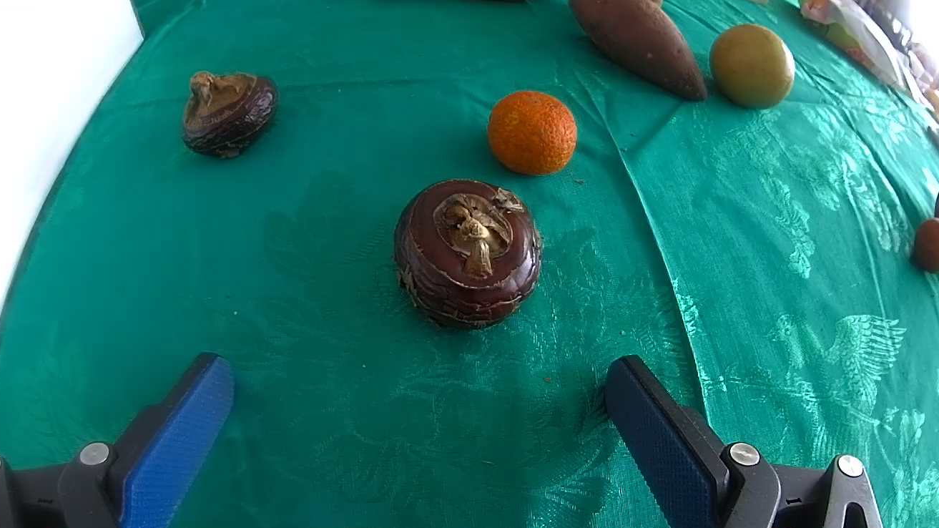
A shout from the camera bounces off each object. Which of the dark brown fruit @ <469, 245> or the yellow-green fruit @ <751, 64> sends its echo back quicker? Return JSON.
=> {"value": "the dark brown fruit"}
Suppose a cable pulls the dark brown fruit @ <469, 245> and the yellow-green fruit @ <751, 64> toward the lens at the same speed. Does the dark brown fruit @ <469, 245> arrive first? Return JSON.
=> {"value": "yes"}
Dragging the mouse pointer from the yellow-green fruit @ <751, 64> to the orange @ <533, 135> in this image, which way would it move, left or right? Return JSON.
=> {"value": "left"}
If you packed items into a bag while scanning the picture left to right, would the dark brown fruit @ <469, 245> go in after the yellow-green fruit @ <751, 64>? Return JSON.
=> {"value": "no"}
Turn the image a quarter turn anticlockwise: which of the dark brown fruit @ <469, 245> or the yellow-green fruit @ <751, 64> is then nearer the left-hand edge? Return JSON.
=> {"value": "the yellow-green fruit"}
